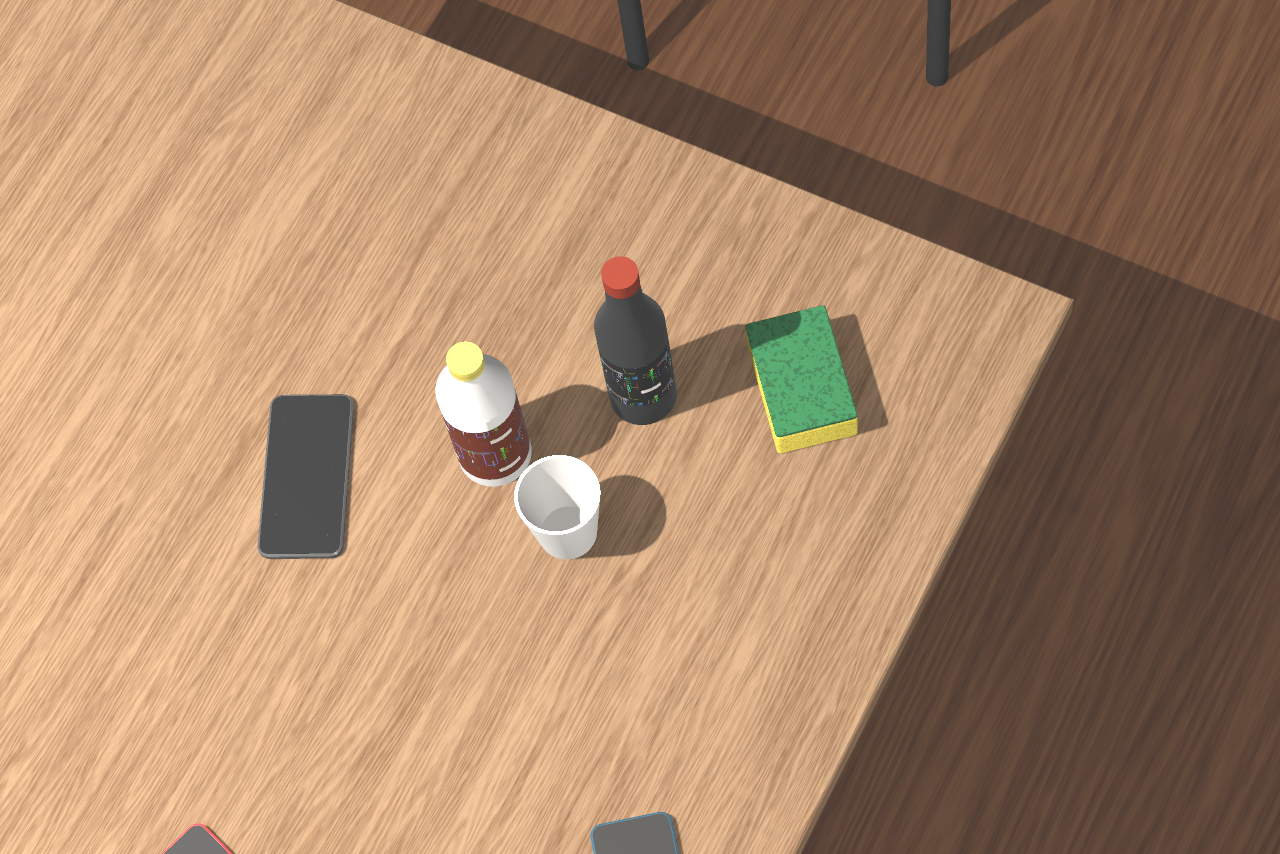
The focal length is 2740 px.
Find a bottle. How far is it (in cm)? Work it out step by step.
Pixel: (483, 416)
Opposite edges: (446, 426), (517, 401)
Size in pixels = sqrt((517 - 446)**2 + (426 - 401)**2) = 75 px
True size ~ 6.4 cm
Depth = focal length * true size / size in pixels = 2740 * 6.4 / 75 = 233.8 cm
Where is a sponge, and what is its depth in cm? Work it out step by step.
Pixel: (801, 379)
Opposite edges: (784, 315), (820, 443)
Size in pixels = sqrt((820 - 784)**2 + (443 - 315)**2) = 133 px
True size ~ 11.8 cm
Depth = focal length * true size / size in pixels = 2740 * 11.8 / 133 = 243.1 cm
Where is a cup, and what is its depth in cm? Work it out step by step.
Pixel: (560, 505)
Opposite edges: (557, 455), (557, 557)
Size in pixels = 557 - 455 = 102 px
True size ~ 8.8 cm
Depth = focal length * true size / size in pixels = 2740 * 8.8 / 102 = 236.4 cm
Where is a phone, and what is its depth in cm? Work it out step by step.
Pixel: (306, 477)
Opposite edges: (264, 473), (348, 479)
Size in pixels = sqrt((348 - 264)**2 + (479 - 473)**2) = 84 px
True size ~ 7.6 cm
Depth = focal length * true size / size in pixels = 2740 * 7.6 / 84 = 247.9 cm
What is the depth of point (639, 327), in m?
2.25
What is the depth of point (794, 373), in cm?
236.2
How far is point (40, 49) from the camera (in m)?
2.61
